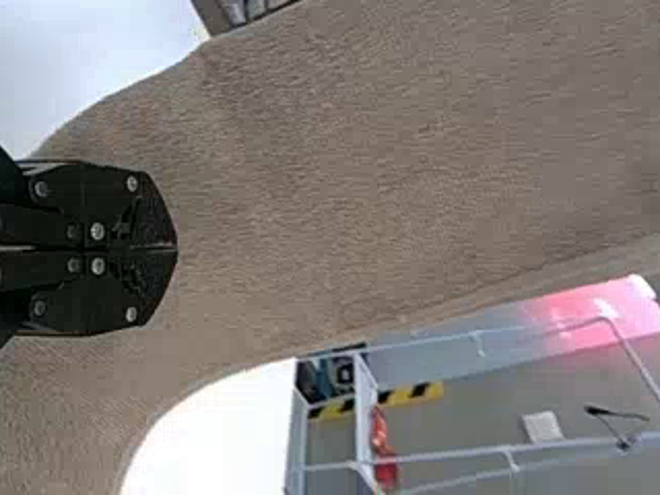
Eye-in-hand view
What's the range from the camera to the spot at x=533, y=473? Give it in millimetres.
about 1740 mm
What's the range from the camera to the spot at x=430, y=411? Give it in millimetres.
about 2119 mm
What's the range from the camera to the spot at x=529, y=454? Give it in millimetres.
about 1808 mm
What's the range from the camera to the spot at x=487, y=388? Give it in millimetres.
about 2094 mm
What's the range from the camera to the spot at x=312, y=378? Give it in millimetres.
about 2557 mm
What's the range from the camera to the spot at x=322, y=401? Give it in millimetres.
about 2461 mm
